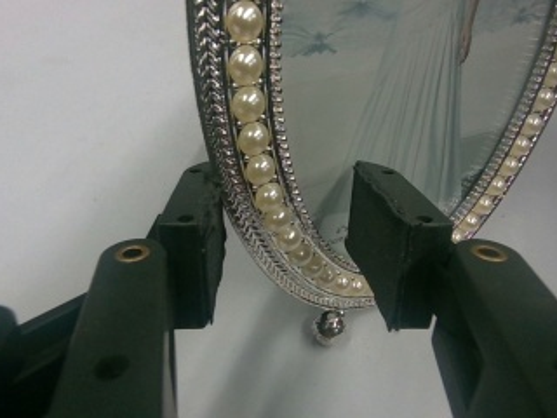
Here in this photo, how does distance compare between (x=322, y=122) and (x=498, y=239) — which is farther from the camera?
(x=498, y=239)

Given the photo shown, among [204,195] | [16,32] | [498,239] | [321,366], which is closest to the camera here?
[204,195]

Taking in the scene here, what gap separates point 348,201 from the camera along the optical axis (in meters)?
0.11

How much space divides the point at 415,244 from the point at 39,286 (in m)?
0.13

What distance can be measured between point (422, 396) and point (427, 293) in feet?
0.24

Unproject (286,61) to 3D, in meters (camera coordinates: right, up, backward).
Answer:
(0.002, 0.035, -0.089)

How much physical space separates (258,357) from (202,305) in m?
0.06

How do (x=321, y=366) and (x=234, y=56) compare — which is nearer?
(x=234, y=56)

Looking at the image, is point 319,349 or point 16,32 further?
point 16,32

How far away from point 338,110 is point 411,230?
0.04 meters

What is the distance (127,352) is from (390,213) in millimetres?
58

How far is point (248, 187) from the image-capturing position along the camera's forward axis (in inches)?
3.39

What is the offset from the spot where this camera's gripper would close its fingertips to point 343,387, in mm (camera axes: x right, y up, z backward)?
(22, -66, -22)

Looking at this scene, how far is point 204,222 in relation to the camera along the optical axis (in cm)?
7.9

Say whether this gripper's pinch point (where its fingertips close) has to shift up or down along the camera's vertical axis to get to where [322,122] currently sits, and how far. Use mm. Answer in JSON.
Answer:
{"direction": "up", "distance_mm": 18}

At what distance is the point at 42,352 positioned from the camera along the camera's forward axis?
2.38 inches

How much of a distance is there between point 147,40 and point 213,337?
7.93 inches

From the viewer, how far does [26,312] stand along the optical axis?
128 mm

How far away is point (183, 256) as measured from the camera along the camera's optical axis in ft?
0.25

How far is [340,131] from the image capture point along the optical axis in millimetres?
106

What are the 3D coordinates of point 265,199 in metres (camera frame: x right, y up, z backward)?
(-0.003, 0.002, -0.088)

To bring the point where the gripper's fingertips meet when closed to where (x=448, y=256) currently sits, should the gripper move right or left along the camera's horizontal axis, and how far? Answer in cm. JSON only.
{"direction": "right", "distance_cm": 3.4}

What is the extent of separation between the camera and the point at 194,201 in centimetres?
8.4

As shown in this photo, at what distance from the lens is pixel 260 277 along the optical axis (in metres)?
0.15

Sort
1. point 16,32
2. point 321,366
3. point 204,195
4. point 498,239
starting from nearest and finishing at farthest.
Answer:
point 204,195, point 321,366, point 498,239, point 16,32

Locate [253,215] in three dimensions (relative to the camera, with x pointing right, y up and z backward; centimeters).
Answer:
(-0.6, -0.1, -8.9)

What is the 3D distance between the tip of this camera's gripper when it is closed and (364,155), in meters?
0.03
